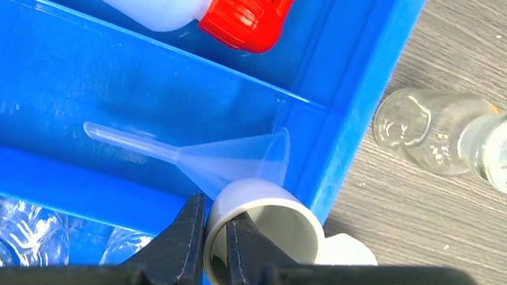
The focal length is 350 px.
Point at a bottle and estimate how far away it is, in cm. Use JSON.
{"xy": [450, 133], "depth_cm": 17.2}
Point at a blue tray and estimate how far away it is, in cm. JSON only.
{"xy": [37, 60], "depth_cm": 19.3}
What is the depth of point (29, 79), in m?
0.195
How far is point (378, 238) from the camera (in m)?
0.258
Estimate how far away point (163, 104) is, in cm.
20.7
